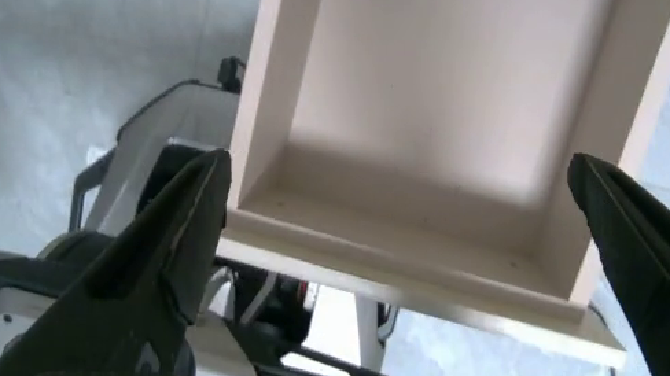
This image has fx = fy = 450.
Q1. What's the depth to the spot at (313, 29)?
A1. 0.528m

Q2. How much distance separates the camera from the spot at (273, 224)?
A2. 0.434m

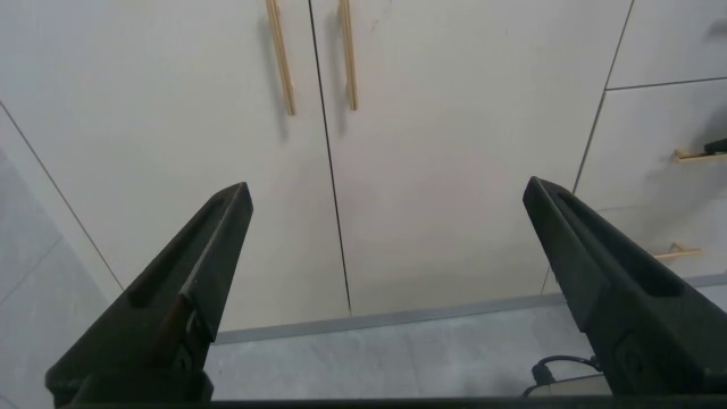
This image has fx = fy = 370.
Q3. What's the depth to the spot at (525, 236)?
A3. 0.704m

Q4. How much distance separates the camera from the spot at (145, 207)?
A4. 0.592m

